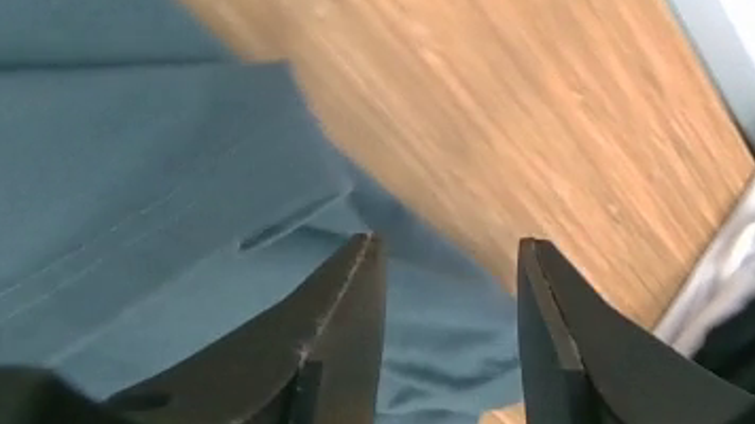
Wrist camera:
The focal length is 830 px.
**Question:** Is the gripper lined up with the blue-grey cloth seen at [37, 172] to within 0.05m?
**Answer:** no

**Question:** how far ahead along the gripper direction is the blue-grey cloth
Report lengths in meters. Digits only.
**Answer:** 0.044

